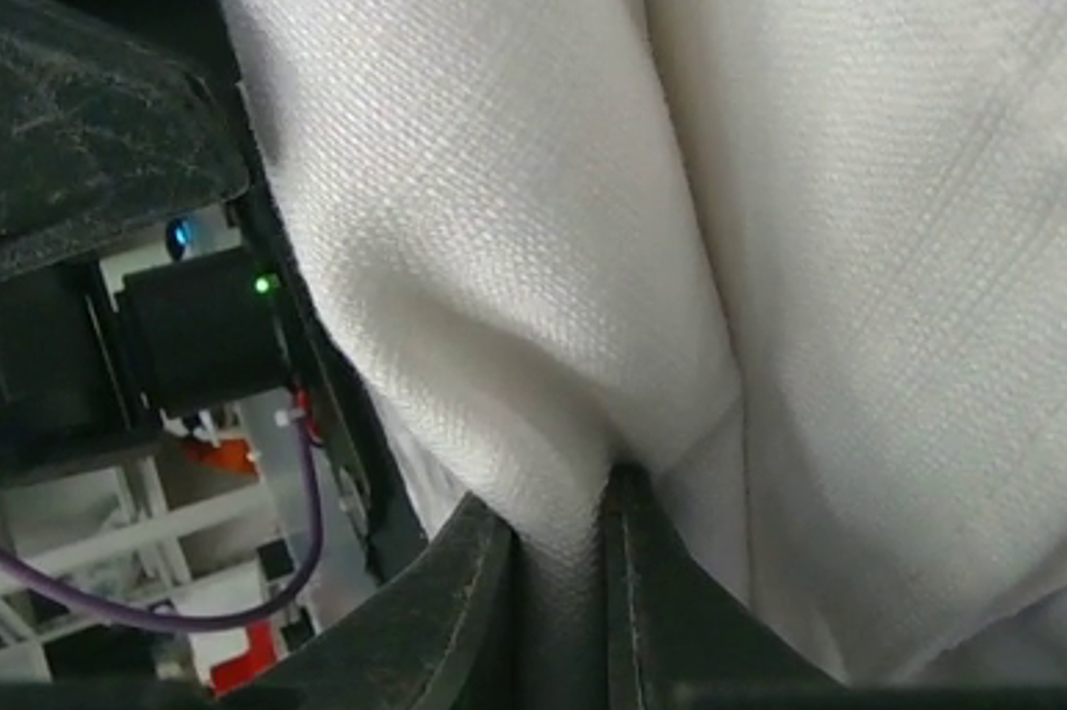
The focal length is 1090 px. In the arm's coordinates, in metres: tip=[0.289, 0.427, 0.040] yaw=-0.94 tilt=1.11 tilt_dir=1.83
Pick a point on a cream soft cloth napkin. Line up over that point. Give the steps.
Cream soft cloth napkin: at (709, 153)
Going straight down, the gripper lands at: (672, 454)
Gap right in the picture: about 0.003 m
Gap up in the picture: about 0.046 m
Picture right, in the arm's axes = (cos(yaw), sin(yaw)) = (cos(-0.94), sin(-0.94)) = (0.590, -0.808)
Picture up, in the arm's axes = (-sin(yaw), cos(yaw)) = (0.808, 0.590)
Move = gap right * picture right + gap up * picture up = 0.003 * (0.590, -0.808) + 0.046 * (0.808, 0.590) = (0.039, 0.025) m
New position = tip + move = (0.289, 0.427) + (0.039, 0.025) = (0.328, 0.452) m
Distance to move = sqrt(0.039^2 + 0.025^2) = 0.046 m
Lined up before moving (within 0.02 m)? 0.046 >= 0.02, so no
